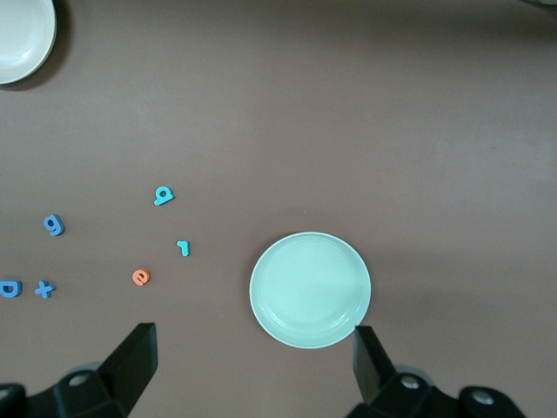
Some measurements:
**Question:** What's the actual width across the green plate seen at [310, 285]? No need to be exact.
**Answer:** My estimate is 20 centimeters.

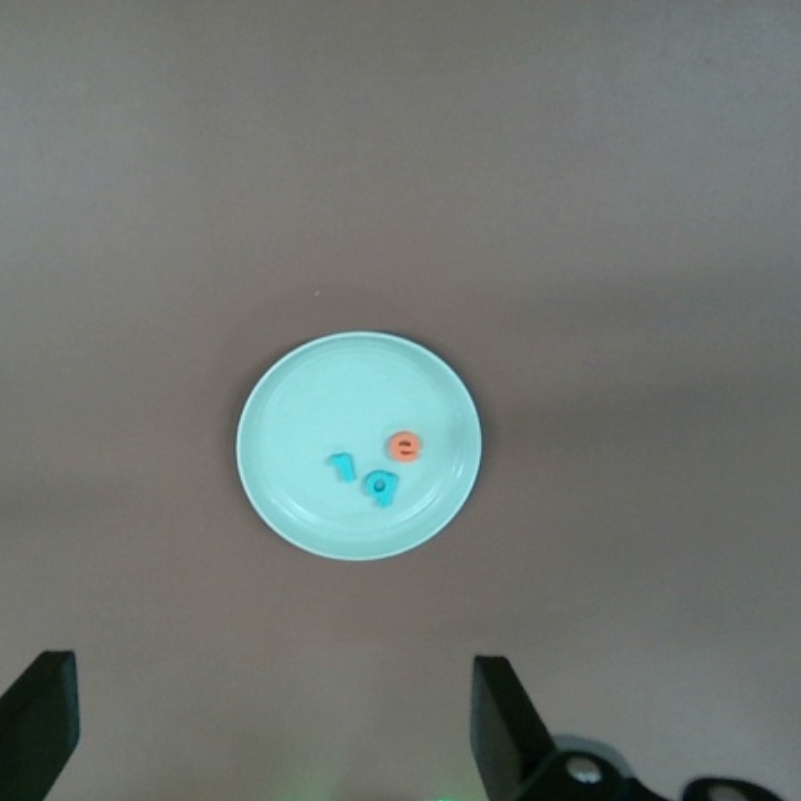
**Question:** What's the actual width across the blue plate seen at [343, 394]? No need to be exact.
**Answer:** My estimate is 20 centimeters.

